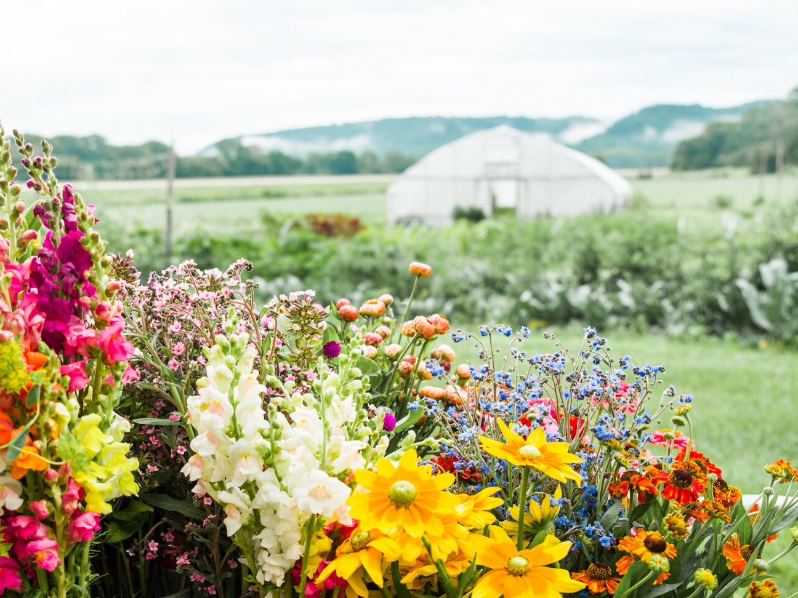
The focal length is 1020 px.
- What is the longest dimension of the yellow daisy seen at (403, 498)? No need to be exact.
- ~10 cm
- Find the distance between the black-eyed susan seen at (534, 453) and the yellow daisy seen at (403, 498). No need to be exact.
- ~12 cm
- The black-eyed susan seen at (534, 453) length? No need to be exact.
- ~10 cm
